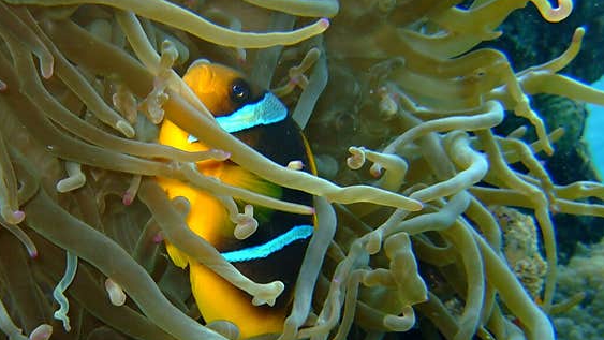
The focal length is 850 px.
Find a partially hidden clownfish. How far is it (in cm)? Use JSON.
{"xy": [216, 219], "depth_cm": 28.4}
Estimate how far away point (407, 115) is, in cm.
34.8
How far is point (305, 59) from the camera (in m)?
0.32
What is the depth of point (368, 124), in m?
0.35
